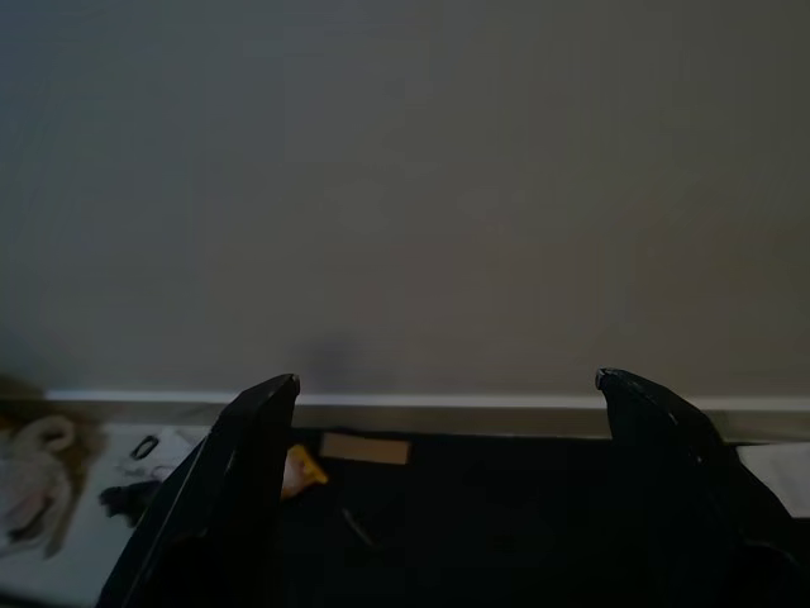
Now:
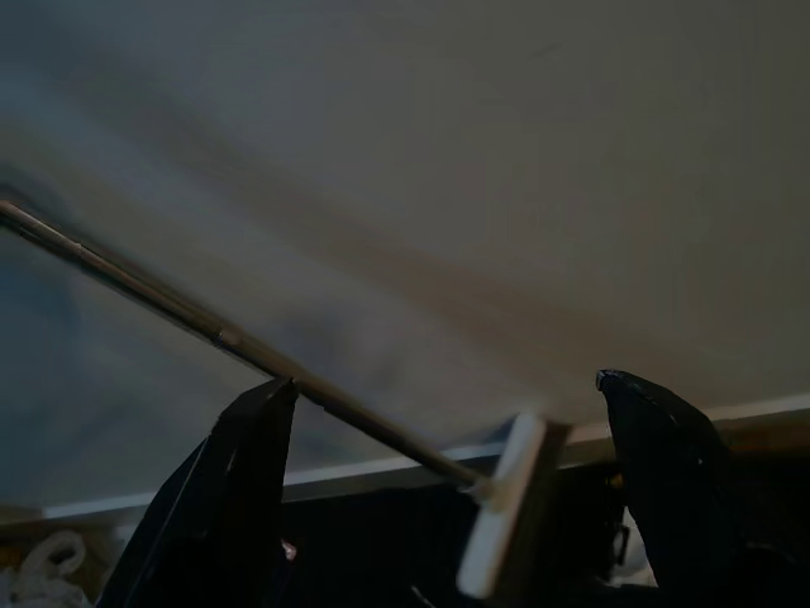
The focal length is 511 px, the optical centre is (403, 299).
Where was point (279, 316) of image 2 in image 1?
[283, 238]
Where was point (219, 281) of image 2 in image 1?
[248, 201]
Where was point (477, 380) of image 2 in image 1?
[422, 331]
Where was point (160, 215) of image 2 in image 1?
[221, 142]
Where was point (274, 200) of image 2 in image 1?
[298, 148]
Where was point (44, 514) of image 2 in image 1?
[45, 396]
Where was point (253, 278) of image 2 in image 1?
[272, 203]
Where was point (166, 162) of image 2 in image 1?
[235, 106]
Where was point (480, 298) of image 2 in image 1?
[429, 256]
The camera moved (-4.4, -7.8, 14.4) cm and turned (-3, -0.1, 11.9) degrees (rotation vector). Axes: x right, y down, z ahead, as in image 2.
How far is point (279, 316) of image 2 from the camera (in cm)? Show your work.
In image 1: (283, 238)
Lens distortion: small
Without the rotation = (283, 238) rotated by (3, 0.1, -11.9) degrees = (270, 237)
Disparity in y = 237 - 316 = -79 px
Pixels from centre = 237 - 299 = -62 px
Depth = (focal length · move down - pixels from centre · move ahead) / disparity = (511 · (-7.8) - (-62) · 14.4) / (-79) = (-3985.8 - (-892.8)) / (-79) = -3093 / (-79) = 39.2 cm
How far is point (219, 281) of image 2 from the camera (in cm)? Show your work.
In image 1: (248, 201)
Lens distortion: small
Without the rotation = (248, 201) rotated by (3, 0.1, -11.9) degrees = (228, 208)
Disparity in y = 208 - 281 = -73 px
Pixels from centre = 208 - 299 = -91 px
Depth = (focal length · move down - pixels from centre · move ahead) / disparity = (511 · (-7.8) - (-91) · 14.4) / (-73) = (-3985.8 - (-1310.4)) / (-73) = -2675.4 / (-73) = 36.6 cm
